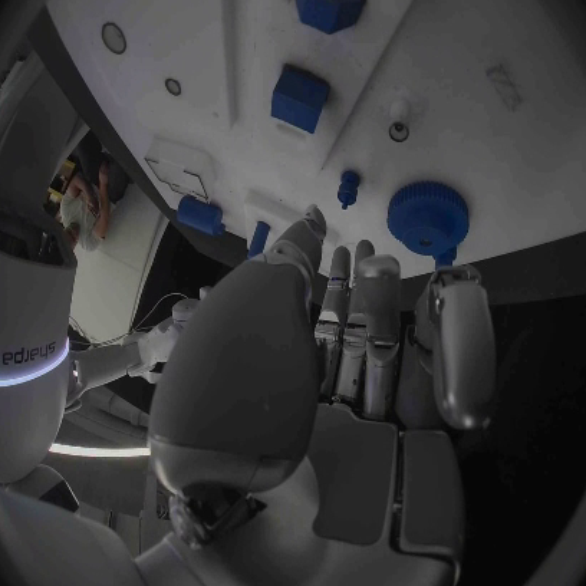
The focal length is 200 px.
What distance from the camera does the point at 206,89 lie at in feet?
0.273

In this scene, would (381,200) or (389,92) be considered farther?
(381,200)

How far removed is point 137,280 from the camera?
1.397 m

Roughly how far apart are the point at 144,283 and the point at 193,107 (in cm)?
180.7

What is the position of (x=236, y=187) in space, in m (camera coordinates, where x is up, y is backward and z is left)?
(0.090, -0.192, 0.060)

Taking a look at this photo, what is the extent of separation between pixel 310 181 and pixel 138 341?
0.678 metres

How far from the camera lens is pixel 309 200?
0.565ft

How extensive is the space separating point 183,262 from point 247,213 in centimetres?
145.2

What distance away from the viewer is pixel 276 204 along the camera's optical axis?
19.1 cm

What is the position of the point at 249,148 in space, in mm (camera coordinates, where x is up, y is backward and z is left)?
(90, -135, 34)

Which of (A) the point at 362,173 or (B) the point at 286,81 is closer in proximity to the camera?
(B) the point at 286,81

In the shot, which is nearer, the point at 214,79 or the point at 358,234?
the point at 214,79

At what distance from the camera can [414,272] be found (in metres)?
0.218

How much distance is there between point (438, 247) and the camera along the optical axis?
12.0cm

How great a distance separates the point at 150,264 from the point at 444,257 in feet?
6.281

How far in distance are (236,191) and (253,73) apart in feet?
0.426

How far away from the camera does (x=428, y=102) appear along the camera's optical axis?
0.060 metres

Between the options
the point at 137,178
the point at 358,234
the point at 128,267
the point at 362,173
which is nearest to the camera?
the point at 362,173

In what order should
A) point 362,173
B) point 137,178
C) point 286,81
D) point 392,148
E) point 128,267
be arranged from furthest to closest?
point 128,267 > point 137,178 > point 362,173 > point 392,148 > point 286,81

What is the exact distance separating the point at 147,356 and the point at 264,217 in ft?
1.946

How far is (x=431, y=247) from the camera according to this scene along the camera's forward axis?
0.405 ft

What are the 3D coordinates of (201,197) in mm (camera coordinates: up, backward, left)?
(86, -197, 103)

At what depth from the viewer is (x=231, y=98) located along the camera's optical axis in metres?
0.091
